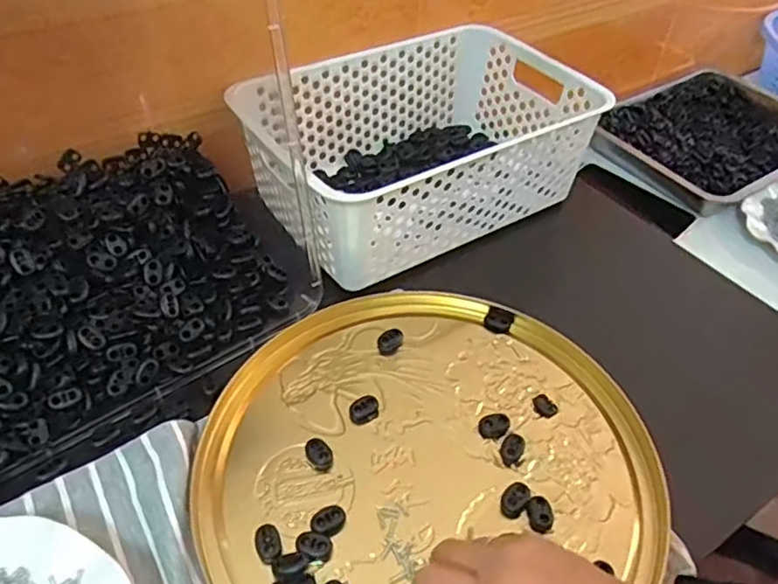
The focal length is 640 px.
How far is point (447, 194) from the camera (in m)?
0.537
